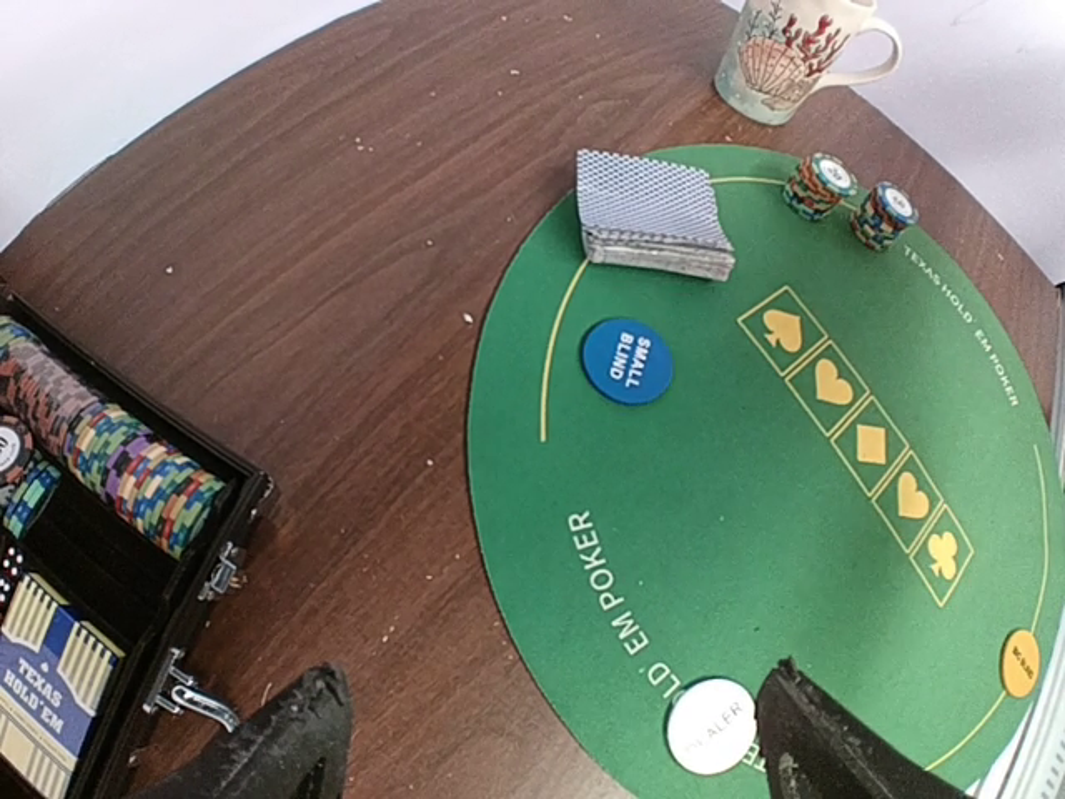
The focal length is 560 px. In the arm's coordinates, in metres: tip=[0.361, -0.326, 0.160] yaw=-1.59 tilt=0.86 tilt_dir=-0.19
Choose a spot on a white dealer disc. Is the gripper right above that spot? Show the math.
White dealer disc: at (711, 731)
Going straight down, the gripper lands at: (494, 668)
Error right in the picture ≈ 0.102 m
Error up in the picture ≈ -0.035 m
Picture right, in the arm's axes = (cos(yaw), sin(yaw)) = (cos(-1.59), sin(-1.59)) = (-0.019, -1.000)
Picture up, in the arm's axes = (-sin(yaw), cos(yaw)) = (1.000, -0.019)
Move = error right · picture right + error up · picture up = 0.102 · (-0.019, -1.000) + (-0.035) · (1.000, -0.019) = (-0.037, -0.101) m
New position = tip + move = (0.361, -0.326) + (-0.037, -0.101) = (0.324, -0.427) m
Length of the move = √((-0.037)² + (-0.101)²) = 0.108 m
Lined up (within 0.02 m)? 0.108 ≥ 0.02, so no
